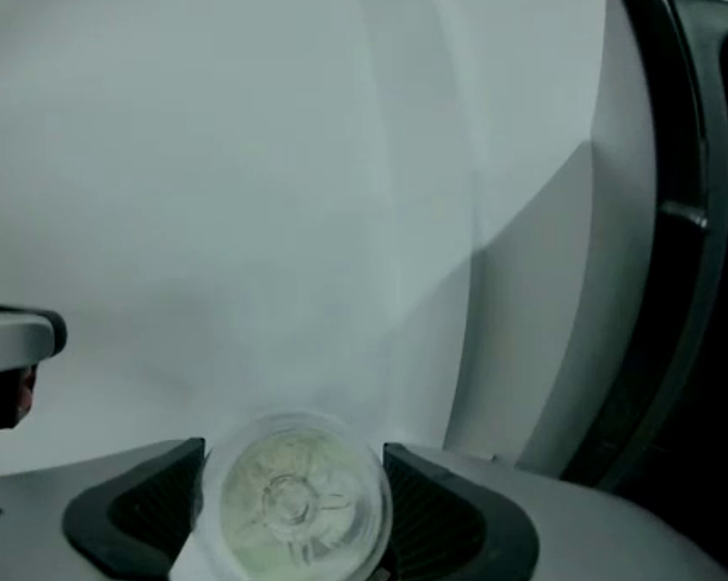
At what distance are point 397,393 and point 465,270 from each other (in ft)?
1.11

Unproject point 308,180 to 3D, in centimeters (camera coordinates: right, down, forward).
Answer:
(-7.5, -16.1, 36.0)

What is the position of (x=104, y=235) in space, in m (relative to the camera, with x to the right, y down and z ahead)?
(-0.253, -0.067, 0.175)

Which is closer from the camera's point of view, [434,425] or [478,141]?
[478,141]

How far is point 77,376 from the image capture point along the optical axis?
155 mm

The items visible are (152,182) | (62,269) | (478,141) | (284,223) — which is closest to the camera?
(62,269)

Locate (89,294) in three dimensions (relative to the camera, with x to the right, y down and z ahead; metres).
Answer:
(-0.272, -0.005, 0.167)

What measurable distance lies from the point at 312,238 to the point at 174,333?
0.23 metres

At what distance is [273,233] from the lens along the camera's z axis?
330 mm

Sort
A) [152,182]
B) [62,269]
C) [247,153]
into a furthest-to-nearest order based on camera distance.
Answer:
[247,153], [152,182], [62,269]

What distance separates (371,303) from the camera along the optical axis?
501 millimetres

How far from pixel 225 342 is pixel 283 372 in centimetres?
11.3

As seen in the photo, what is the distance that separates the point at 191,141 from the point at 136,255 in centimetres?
14.6

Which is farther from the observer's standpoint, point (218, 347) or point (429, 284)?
point (429, 284)

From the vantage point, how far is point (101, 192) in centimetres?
16.7

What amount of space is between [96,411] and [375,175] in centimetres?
55.1

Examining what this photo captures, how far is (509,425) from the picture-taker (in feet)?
1.68

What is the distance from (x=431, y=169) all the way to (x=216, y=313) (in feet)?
1.33

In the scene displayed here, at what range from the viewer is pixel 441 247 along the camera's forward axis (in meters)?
0.46

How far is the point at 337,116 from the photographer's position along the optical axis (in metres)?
0.38

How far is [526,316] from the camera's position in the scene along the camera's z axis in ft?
1.50

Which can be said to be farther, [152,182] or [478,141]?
[478,141]

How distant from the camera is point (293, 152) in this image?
33.4 centimetres
